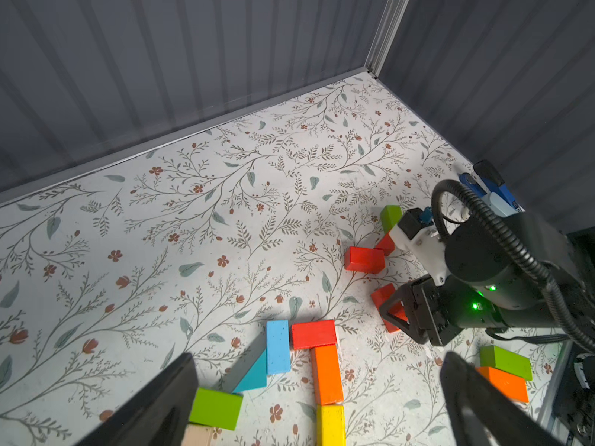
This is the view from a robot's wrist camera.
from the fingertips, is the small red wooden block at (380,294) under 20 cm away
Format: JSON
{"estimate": false}

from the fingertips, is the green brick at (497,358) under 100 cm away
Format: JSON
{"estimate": true}

